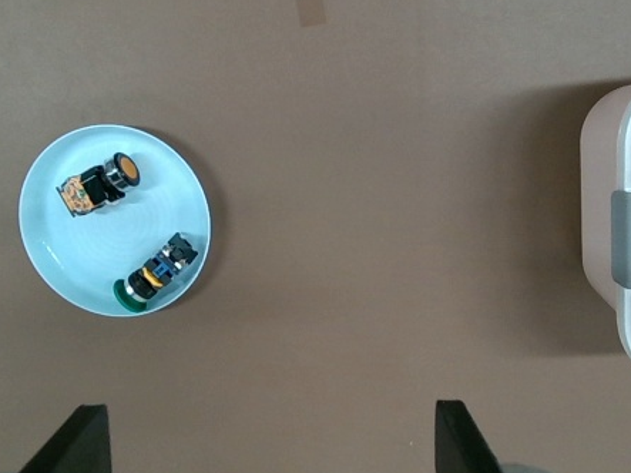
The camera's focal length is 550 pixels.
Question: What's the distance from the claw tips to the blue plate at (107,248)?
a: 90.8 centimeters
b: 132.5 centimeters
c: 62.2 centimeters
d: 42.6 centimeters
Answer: d

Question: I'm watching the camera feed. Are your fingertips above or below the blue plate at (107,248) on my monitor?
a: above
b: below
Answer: b

